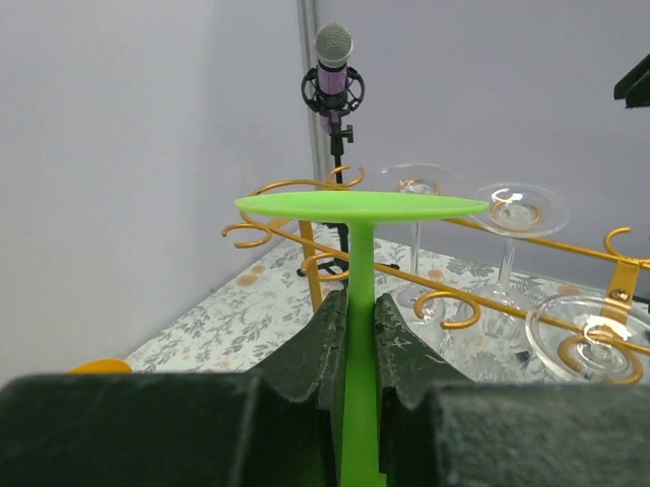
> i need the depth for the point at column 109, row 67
About 23.2 inches.
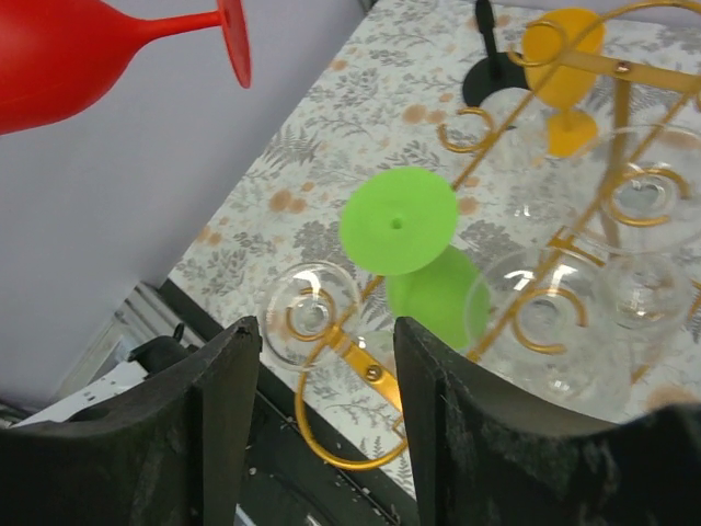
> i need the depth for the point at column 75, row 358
About 32.8 inches.
